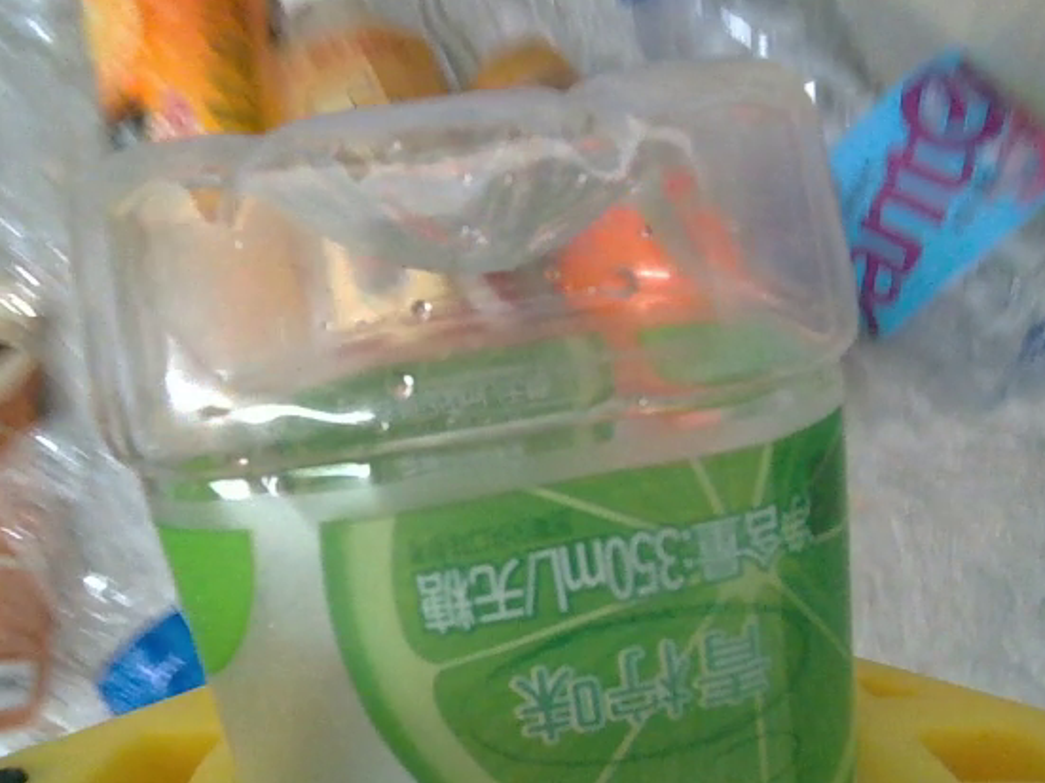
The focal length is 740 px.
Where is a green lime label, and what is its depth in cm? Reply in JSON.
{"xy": [604, 662], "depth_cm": 5.4}
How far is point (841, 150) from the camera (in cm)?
19.7
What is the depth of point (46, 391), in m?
0.290
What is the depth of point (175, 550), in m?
0.061
